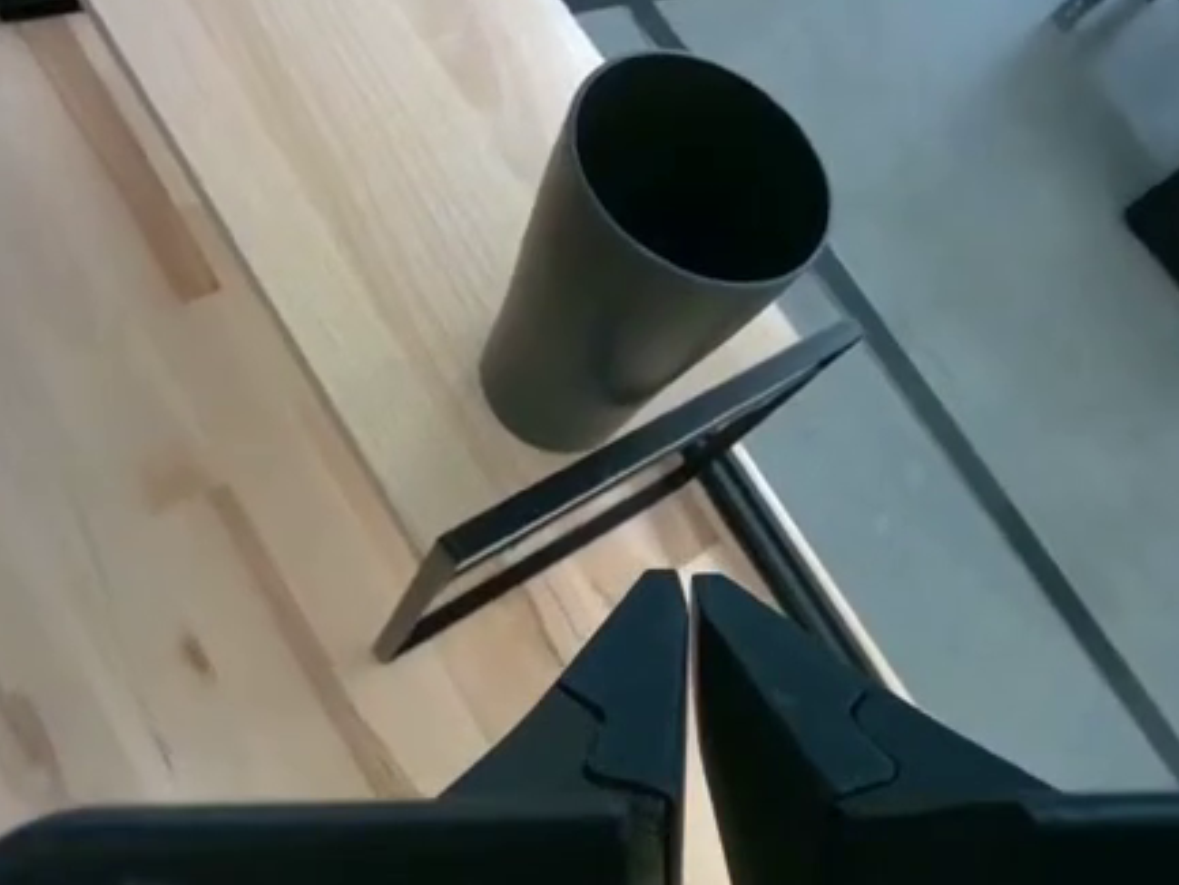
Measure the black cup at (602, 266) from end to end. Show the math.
True span: about 13.4 cm
Edge pixels: (483, 386), (770, 99)
Span in pixels = sqrt((770 - 483)^2 + (386 - 99)^2) = 406 px
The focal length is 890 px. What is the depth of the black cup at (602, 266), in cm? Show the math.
Depth = focal length * true span / span in pixels = 890 * 13.4 / 406 = 29.4 cm
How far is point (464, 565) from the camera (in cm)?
27.3
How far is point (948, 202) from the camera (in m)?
2.111
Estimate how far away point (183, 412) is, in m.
0.430
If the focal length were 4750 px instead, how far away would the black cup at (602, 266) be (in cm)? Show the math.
Depth = focal length * true span / span in pixels = 4750 * 13.4 / 406 = 156.8 cm
